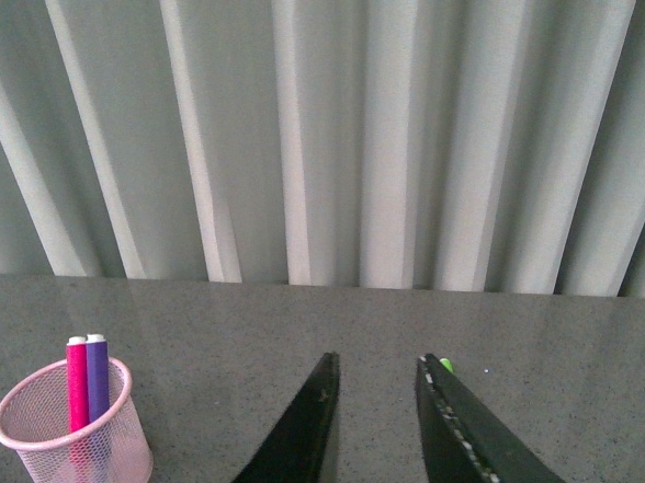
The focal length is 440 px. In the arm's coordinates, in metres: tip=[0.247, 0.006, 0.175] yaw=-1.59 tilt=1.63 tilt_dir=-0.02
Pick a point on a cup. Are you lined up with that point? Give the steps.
Cup: at (76, 445)
Where the gripper would land if lowered straight down: below the image
Offset right in the image ≈ -0.187 m
Offset up in the image ≈ 0.127 m
Image right, in the arm's axes = (cos(yaw), sin(yaw)) = (cos(-1.59), sin(-1.59)) = (-0.019, -1.000)
Image up, in the arm's axes = (-sin(yaw), cos(yaw)) = (1.000, -0.019)
Move = offset right × image right + offset up × image up = -0.187 × (-0.019, -1.000) + 0.127 × (1.000, -0.019) = (0.131, 0.185) m
New position = tip + move = (0.247, 0.006) + (0.131, 0.185) = (0.378, 0.191) m
Length of the move = √(0.131² + 0.185²) = 0.227 m
Lined up (within 0.02 m)? 0.227 ≥ 0.02, so no
